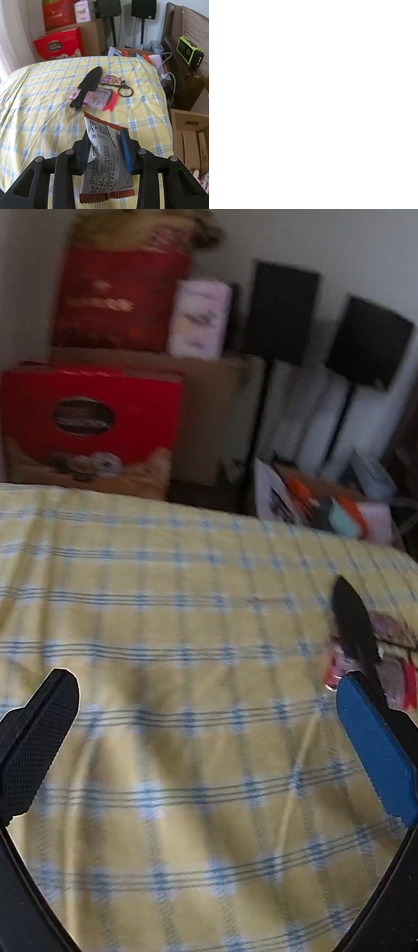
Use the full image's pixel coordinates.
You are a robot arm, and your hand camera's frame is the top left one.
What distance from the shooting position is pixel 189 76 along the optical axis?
0.28m

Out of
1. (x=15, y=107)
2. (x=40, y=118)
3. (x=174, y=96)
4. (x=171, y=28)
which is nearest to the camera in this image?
(x=40, y=118)

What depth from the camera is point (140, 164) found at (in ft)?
0.21

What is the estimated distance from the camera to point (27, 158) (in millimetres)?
118

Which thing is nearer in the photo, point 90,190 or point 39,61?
point 90,190

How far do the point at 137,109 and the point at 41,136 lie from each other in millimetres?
166

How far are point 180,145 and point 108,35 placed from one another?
36.36 inches

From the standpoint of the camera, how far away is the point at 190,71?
0.28m

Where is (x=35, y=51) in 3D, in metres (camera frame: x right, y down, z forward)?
(-0.471, -0.363, 0.548)

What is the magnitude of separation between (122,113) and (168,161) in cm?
11.1

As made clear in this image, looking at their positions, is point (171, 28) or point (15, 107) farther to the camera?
point (171, 28)

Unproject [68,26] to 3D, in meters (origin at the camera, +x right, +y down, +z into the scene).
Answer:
(-0.227, -0.488, 0.500)

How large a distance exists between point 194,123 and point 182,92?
0.416 ft

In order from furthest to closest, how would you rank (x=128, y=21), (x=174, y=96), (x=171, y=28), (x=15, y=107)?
1. (x=128, y=21)
2. (x=171, y=28)
3. (x=174, y=96)
4. (x=15, y=107)

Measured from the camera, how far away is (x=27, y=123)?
164 millimetres

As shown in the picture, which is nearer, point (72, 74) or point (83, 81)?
point (83, 81)

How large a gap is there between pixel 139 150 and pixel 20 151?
0.597 feet

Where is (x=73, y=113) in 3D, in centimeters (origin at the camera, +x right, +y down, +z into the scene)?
(-5.1, 1.6, 17.2)

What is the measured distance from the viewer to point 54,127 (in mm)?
157

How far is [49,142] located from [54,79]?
0.17 meters

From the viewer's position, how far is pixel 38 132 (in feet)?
0.49

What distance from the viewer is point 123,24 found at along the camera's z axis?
0.75m

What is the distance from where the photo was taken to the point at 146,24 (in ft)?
2.31
